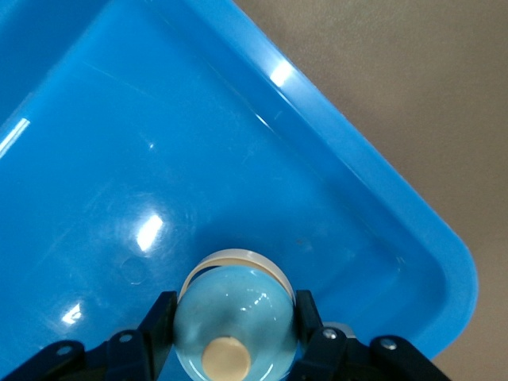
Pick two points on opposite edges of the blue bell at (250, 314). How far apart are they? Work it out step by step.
Physical size ≈ 5.3 cm
Endpoints: (175, 314), (294, 314)
Apparent size = 294 − 175 = 119 px
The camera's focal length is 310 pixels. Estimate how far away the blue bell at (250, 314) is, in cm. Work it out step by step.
Distance from the camera = focal length × physical size / apparent size = 310 × 5.3 / 119 = 13.8 cm
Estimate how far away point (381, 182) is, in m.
0.139
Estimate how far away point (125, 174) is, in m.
0.172
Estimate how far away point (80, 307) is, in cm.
18.3
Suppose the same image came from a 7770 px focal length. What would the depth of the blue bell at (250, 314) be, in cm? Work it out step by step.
Distance from the camera = focal length × physical size / apparent size = 7770 × 5.3 / 119 = 346.1 cm
